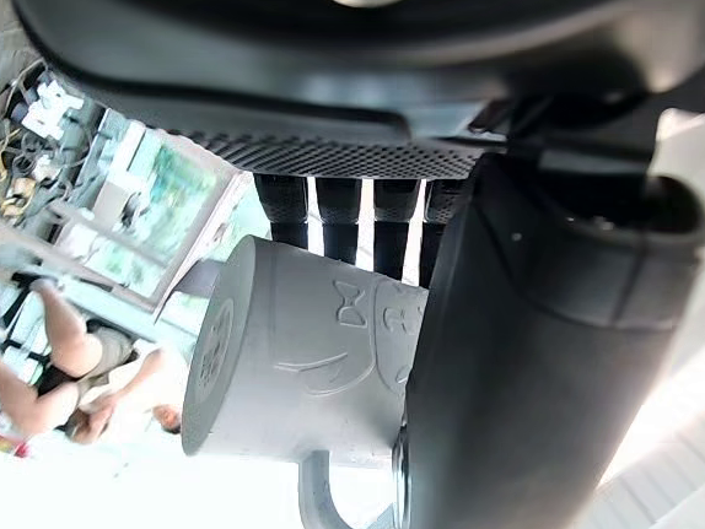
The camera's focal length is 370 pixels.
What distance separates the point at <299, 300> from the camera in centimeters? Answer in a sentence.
The camera sees the point at <299, 300> at a depth of 11 cm.

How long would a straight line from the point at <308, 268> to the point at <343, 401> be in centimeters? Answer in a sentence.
The distance from the point at <308, 268> to the point at <343, 401> is 4 cm.

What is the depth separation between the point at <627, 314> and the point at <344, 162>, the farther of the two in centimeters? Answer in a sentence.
The offset in depth of the point at <344, 162> relative to the point at <627, 314> is 4 cm.

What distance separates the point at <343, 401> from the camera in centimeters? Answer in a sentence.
The point at <343, 401> lies at roughly 10 cm from the camera.

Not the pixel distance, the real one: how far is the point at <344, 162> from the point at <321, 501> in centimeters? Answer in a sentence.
The point at <321, 501> lies at a distance from the point at <344, 162> of about 9 cm.

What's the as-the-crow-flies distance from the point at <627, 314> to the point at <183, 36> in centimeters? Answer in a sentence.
A straight line from the point at <627, 314> to the point at <183, 36> would be 6 cm long.

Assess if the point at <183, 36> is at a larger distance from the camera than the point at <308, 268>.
nope

